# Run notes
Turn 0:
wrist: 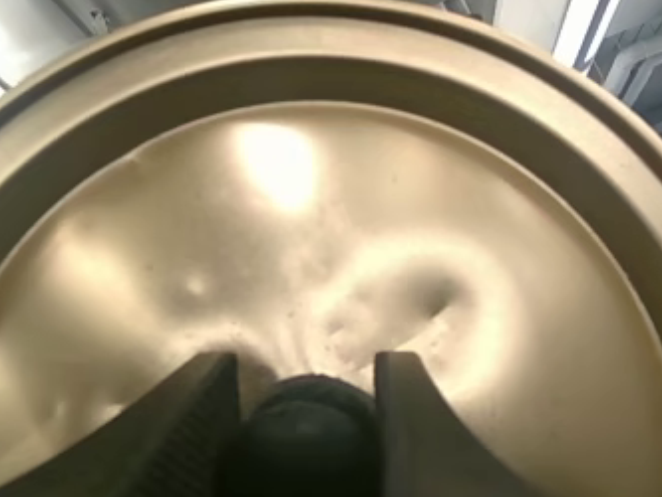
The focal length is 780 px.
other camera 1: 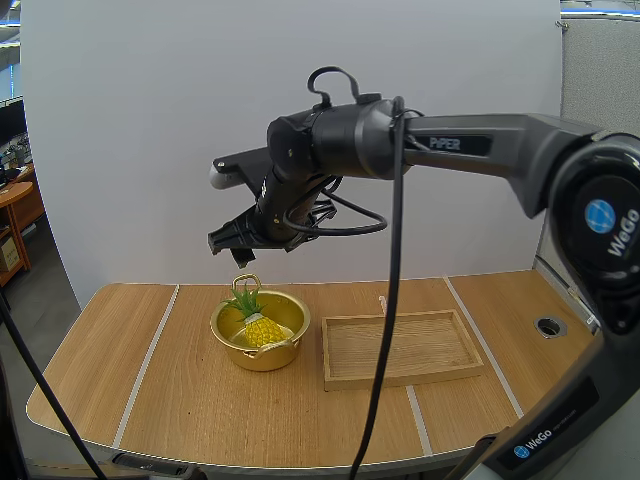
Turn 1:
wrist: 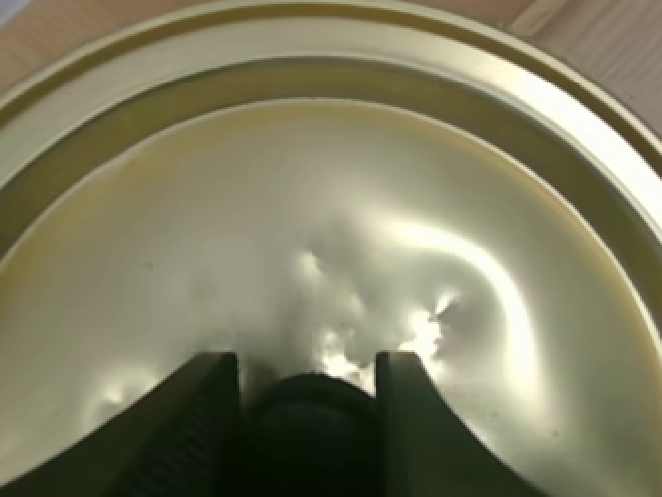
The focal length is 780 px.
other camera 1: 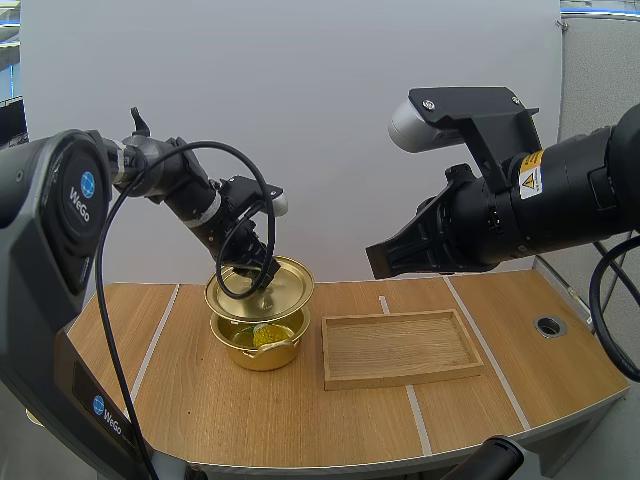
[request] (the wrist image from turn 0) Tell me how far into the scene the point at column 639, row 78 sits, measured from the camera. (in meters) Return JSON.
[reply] {"result_m": 2.9}
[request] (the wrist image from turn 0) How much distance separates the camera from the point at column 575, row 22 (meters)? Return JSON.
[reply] {"result_m": 1.9}
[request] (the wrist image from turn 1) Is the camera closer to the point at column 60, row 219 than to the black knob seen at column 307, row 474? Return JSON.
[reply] {"result": false}
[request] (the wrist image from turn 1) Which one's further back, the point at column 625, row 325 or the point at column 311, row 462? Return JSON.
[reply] {"result": "point at column 625, row 325"}
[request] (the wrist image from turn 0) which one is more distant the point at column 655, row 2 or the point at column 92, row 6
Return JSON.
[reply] {"result": "point at column 655, row 2"}
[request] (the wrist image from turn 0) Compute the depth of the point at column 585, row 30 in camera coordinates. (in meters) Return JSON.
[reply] {"result_m": 2.0}
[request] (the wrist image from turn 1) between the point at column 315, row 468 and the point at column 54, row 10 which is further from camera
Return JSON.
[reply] {"result": "point at column 54, row 10"}
